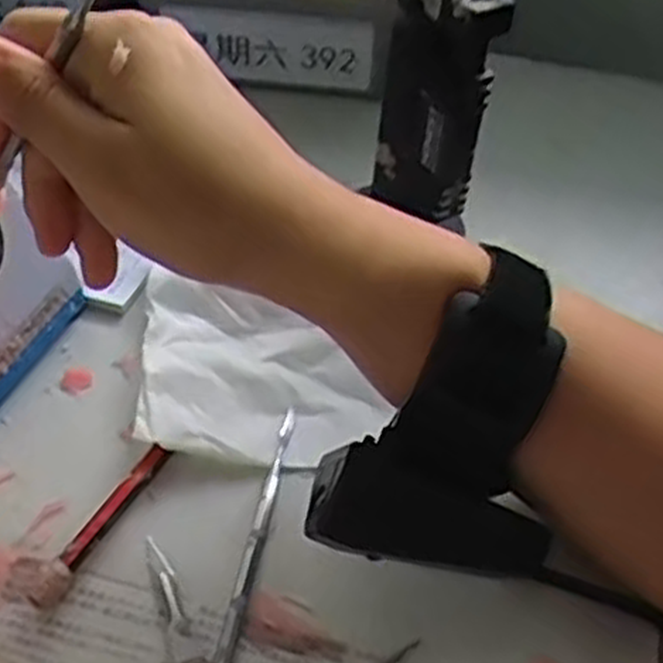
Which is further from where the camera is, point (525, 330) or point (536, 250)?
point (536, 250)

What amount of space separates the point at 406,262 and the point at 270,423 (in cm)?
10.5

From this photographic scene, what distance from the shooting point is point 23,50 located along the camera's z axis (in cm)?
26.2

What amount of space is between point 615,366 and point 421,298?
0.06 metres

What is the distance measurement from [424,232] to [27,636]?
0.18 meters

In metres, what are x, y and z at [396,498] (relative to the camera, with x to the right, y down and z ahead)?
(0.020, 0.051, 0.289)

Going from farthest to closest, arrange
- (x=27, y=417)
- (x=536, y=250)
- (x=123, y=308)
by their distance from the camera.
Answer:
(x=536, y=250) > (x=123, y=308) > (x=27, y=417)

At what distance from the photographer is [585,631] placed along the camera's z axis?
1.027 feet

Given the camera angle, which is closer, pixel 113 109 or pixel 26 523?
pixel 113 109

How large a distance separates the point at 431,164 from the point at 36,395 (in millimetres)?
184

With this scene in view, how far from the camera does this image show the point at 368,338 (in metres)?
0.29

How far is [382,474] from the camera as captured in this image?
28.8 centimetres

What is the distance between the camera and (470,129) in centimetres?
37.1

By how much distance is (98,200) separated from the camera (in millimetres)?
261

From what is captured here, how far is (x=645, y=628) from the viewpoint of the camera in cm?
31.2

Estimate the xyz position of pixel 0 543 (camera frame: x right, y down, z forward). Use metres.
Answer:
(-0.114, 0.073, 0.318)

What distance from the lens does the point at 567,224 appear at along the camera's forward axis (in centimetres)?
47.9

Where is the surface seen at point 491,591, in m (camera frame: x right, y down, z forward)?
(0.054, 0.088, 0.319)

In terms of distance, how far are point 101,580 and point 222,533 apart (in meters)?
0.04

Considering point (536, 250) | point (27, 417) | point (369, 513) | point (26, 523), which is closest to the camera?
point (369, 513)

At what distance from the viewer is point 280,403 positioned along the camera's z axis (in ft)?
1.21

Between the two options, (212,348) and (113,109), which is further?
(212,348)

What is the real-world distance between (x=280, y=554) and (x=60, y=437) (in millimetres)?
98
